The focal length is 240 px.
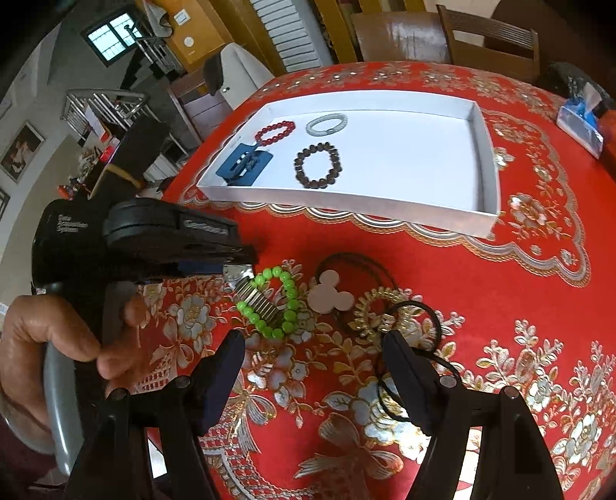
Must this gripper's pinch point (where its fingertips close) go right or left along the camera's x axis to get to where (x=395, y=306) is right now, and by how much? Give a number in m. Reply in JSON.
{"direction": "right", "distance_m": 0.061}

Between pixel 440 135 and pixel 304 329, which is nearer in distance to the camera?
pixel 304 329

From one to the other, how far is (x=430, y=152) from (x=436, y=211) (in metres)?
0.109

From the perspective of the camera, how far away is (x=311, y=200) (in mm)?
221

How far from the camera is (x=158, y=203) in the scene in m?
0.090

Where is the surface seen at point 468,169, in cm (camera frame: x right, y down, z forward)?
(16.6, -10.9, 19.1)

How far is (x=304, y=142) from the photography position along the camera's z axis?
0.942 ft

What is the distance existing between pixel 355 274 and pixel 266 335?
8.8cm

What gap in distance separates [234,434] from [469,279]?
9.04 inches

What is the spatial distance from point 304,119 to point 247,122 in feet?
0.300

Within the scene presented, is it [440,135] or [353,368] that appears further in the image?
[440,135]

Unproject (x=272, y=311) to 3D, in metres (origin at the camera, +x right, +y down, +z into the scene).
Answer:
(-0.032, 0.032, 0.195)

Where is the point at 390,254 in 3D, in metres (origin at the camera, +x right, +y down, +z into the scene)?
(0.065, -0.015, 0.186)

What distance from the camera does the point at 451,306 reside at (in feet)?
0.499

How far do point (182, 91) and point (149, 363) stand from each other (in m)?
1.101

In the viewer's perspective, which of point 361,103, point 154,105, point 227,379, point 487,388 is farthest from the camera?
point 154,105

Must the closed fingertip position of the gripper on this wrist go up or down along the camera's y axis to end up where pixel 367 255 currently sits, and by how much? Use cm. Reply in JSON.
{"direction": "up", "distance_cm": 5.1}

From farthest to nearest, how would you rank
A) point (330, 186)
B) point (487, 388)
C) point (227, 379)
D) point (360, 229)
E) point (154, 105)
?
point (154, 105), point (330, 186), point (360, 229), point (487, 388), point (227, 379)

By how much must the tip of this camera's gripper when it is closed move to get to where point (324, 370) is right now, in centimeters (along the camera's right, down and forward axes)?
(0.9, 3.5, 3.5)

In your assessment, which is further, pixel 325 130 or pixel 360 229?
pixel 325 130

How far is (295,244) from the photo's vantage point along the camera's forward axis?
0.221 meters

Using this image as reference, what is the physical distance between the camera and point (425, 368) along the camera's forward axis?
81mm

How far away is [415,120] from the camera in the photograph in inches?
9.69

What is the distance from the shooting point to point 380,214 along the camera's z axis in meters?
0.198

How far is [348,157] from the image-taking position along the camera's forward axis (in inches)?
9.70

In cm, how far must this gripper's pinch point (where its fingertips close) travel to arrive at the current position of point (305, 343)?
5.2

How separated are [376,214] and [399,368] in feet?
0.473
